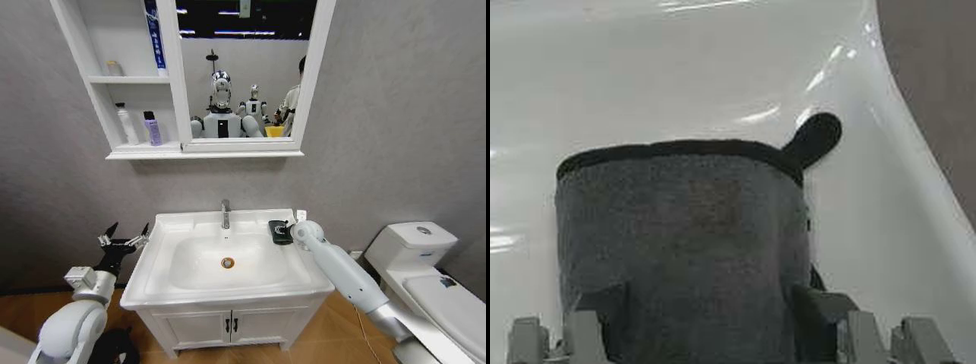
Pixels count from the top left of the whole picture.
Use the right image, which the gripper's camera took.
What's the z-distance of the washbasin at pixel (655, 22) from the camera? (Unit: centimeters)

About 27.7 cm from the camera.

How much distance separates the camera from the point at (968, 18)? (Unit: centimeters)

That's 34.4 cm.

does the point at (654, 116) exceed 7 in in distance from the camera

Yes.

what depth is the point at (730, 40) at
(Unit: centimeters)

28.4 cm.

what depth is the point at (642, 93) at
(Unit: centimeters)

Depth: 28.7 cm.

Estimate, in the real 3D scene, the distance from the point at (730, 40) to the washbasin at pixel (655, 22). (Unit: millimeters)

They're about 34 mm apart.

